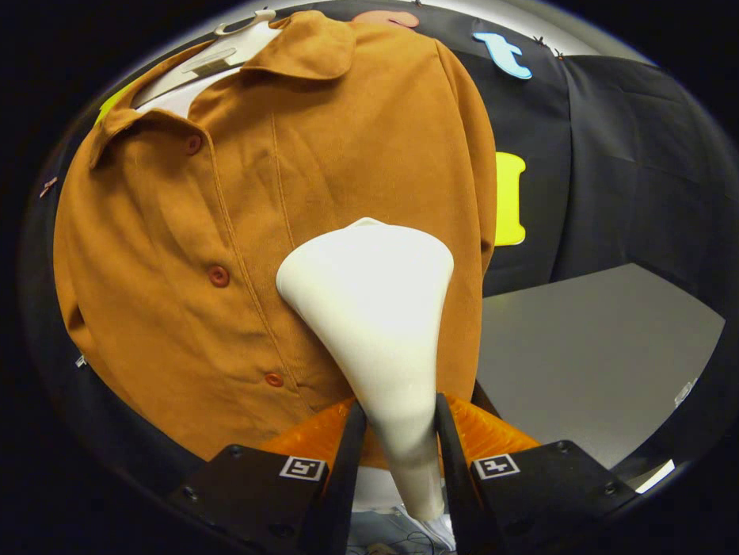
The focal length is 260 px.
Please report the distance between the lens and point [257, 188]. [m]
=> 0.134m
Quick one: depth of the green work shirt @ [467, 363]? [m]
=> This image doesn't seem to have a green work shirt in it.
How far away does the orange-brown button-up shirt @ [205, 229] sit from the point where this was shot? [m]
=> 0.131m
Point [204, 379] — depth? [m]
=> 0.166m
